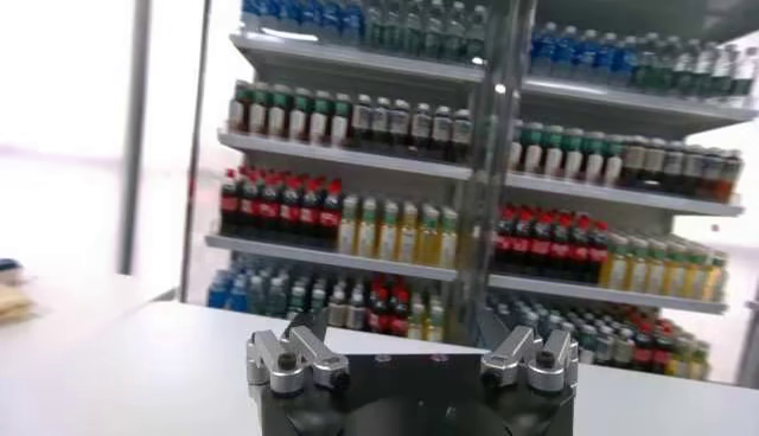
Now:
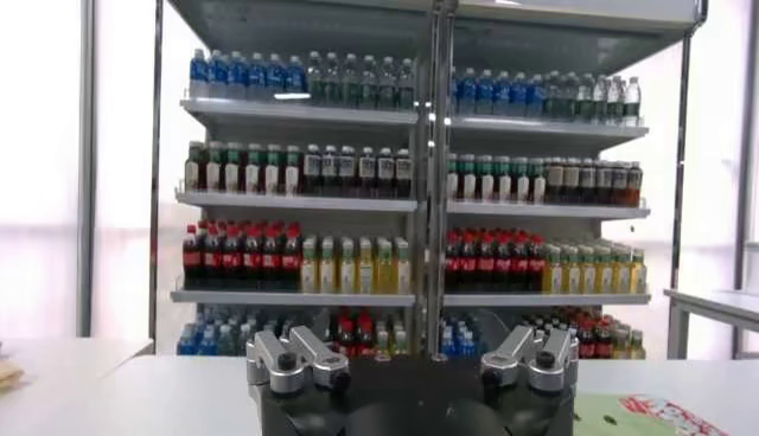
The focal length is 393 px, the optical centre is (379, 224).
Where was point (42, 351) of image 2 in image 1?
[59, 282]
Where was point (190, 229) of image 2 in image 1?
[229, 173]
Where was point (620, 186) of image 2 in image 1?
[712, 177]
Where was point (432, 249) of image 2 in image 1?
[482, 223]
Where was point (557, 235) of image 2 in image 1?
[625, 224]
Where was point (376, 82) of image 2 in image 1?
[442, 30]
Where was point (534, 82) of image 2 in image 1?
[625, 45]
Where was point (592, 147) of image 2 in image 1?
[683, 128]
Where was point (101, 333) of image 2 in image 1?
[139, 269]
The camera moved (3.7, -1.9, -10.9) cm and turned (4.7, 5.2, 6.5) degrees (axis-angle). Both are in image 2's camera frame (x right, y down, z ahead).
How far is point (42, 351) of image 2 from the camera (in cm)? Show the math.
Match in image 1: (59, 282)
Lens distortion: small
With the camera's turn undone = (59, 282) rotated by (-4.7, -5.2, -6.5) degrees = (-1, 364)
Parallax in x = -1 − 42 = -43 px
Pixels from centre = -1 − 379 = -380 px
Depth = (focal length × move right − pixels from centre × move ahead) / parallax = (393 × 3.7 − (-380) × (-10.9)) / (-43) = (1454.1 − 4142) / (-43) = -2687.9 / (-43) = 62.5 cm
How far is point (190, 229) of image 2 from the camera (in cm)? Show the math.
Match in image 1: (229, 173)
Lens distortion: small
With the camera's turn undone = (229, 173) rotated by (-4.7, -5.2, -6.5) degrees = (184, 224)
Parallax in x = 184 − 190 = -6 px, too small to triangulate
Depth by eye ≈ 142.6 cm
